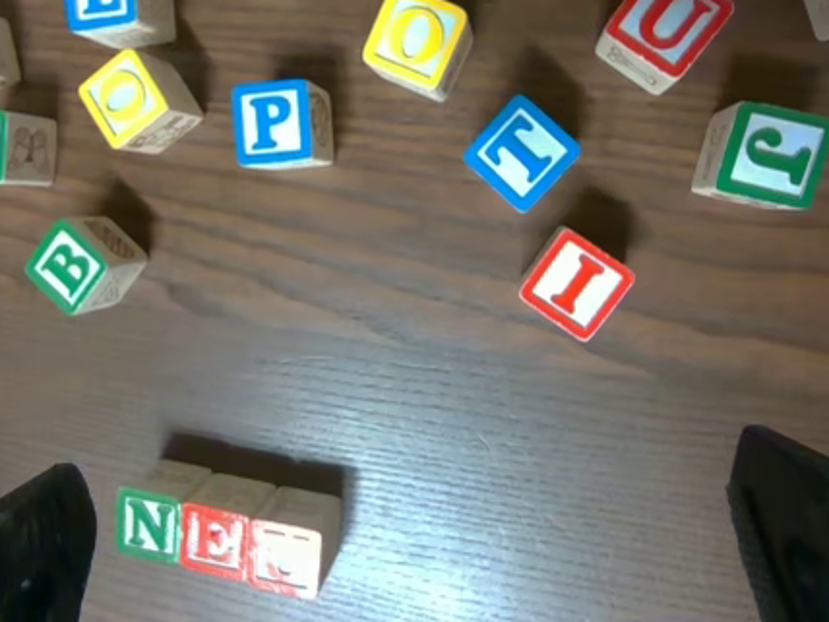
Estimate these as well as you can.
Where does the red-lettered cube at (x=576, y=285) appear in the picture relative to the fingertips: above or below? In the picture, the red-lettered cube at (x=576, y=285) is above the fingertips.
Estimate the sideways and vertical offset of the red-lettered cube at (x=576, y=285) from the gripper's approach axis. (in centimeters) In the tool frame, pointing the fingers straight at the red-lettered cube at (x=576, y=285) calls for a shift of 6.3 centimeters to the right and 2.4 centimeters down.
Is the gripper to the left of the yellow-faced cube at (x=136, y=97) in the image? No
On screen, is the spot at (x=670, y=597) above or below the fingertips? In the picture, the spot at (x=670, y=597) is below the fingertips.
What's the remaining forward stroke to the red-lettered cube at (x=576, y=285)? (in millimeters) I'd say 124 millimeters.
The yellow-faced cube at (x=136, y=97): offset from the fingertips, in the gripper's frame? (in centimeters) The gripper should go 10.0 centimeters to the left, 3.1 centimeters up and 17.6 centimeters forward.
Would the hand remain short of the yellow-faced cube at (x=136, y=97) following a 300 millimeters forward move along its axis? No
